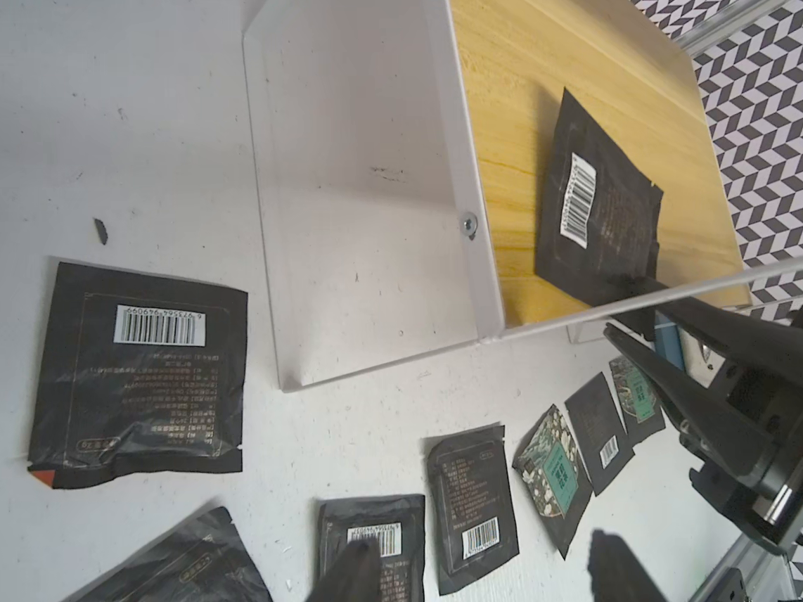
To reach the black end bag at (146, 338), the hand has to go left.
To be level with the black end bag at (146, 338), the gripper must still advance thirteen centimetres.
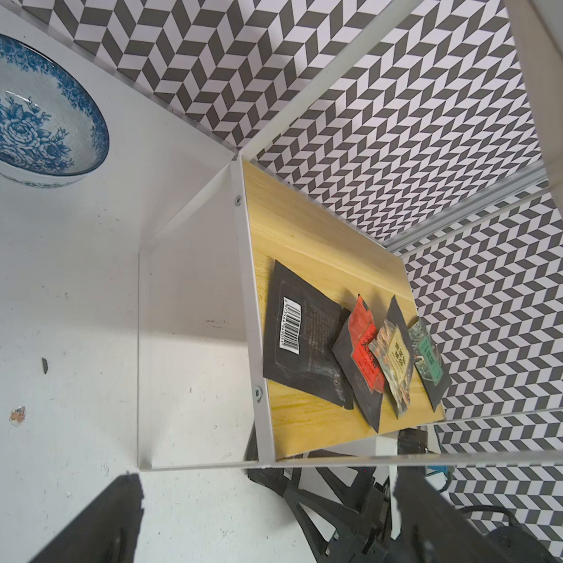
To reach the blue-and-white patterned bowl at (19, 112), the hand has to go left.
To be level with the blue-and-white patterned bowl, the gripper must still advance twenty-five centimetres.
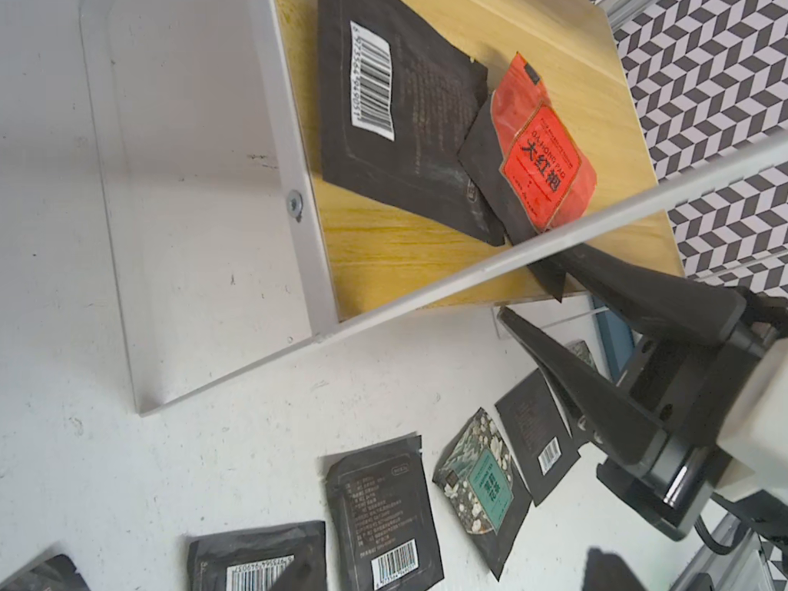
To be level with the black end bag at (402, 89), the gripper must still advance thirteen centimetres.
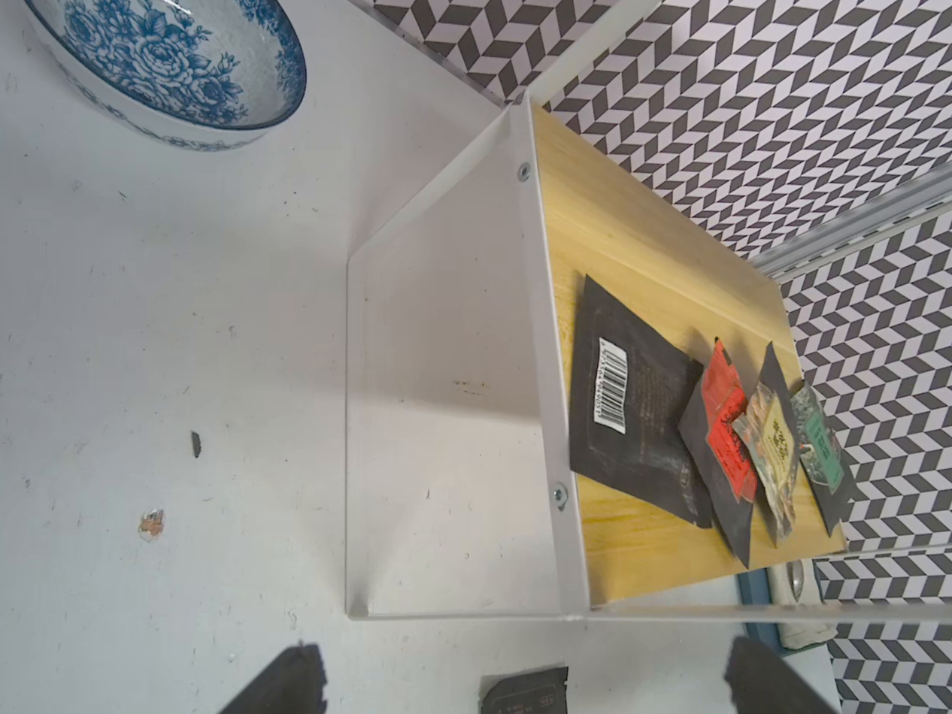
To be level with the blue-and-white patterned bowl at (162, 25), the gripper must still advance twenty-five centimetres.
